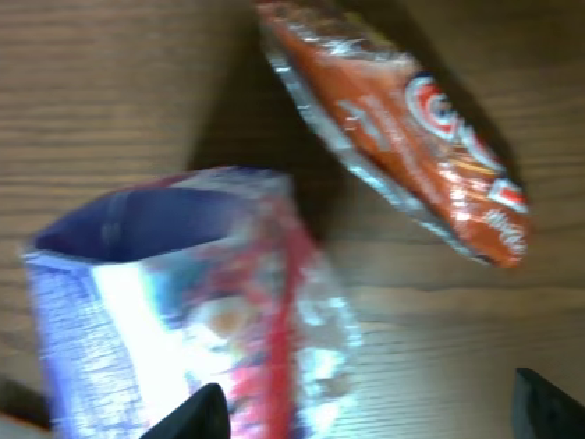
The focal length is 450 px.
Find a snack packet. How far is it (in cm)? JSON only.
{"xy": [378, 110], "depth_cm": 19.8}
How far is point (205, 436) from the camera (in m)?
0.083
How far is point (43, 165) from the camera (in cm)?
21.6
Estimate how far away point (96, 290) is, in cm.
9.9
